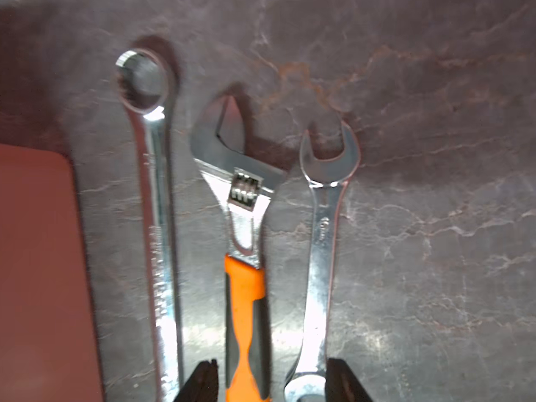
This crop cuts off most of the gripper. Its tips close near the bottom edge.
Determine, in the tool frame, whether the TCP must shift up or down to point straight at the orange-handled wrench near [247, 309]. Down.
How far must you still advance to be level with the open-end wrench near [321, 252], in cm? Around 7.9 centimeters.
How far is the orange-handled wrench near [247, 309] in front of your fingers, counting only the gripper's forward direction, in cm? Around 6.7 centimeters.
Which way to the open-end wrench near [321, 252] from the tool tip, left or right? Right.
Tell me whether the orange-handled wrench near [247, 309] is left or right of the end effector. Left.
